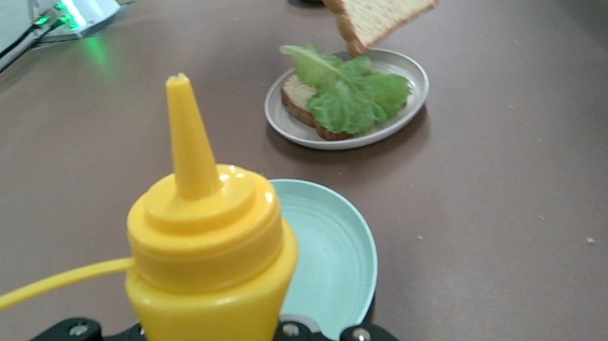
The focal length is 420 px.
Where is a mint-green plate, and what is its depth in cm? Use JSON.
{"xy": [331, 290], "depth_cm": 33.9}
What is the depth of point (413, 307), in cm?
31.8
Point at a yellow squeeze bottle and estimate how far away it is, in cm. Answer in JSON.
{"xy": [214, 245], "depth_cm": 8.7}
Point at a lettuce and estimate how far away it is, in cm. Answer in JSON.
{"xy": [355, 98], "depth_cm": 47.2}
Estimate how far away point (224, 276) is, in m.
0.09
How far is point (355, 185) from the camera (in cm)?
42.8
